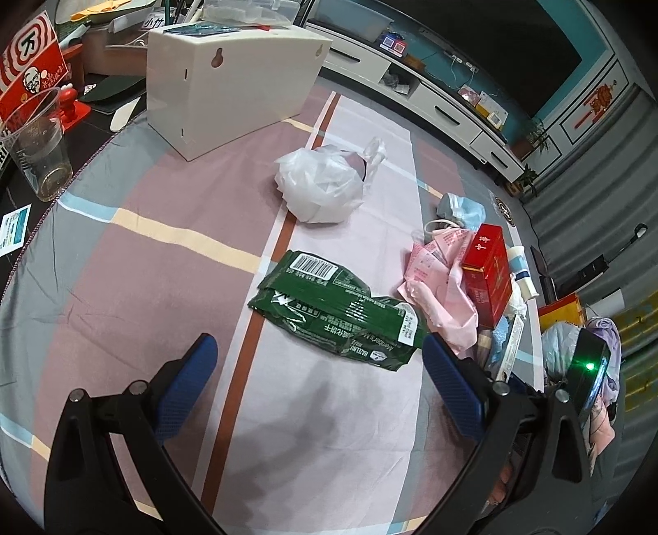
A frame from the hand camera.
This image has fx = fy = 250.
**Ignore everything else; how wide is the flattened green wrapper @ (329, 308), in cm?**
5.3 cm, roughly.

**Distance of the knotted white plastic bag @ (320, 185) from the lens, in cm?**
The depth is 18.0 cm.

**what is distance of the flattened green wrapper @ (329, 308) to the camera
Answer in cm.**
Looks like 15.8 cm.

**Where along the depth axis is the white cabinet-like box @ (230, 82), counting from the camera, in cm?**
Close to 16.2 cm.

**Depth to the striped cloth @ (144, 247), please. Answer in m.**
It's about 0.154 m away.

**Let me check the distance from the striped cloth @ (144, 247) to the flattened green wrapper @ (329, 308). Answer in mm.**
About 142 mm apart.

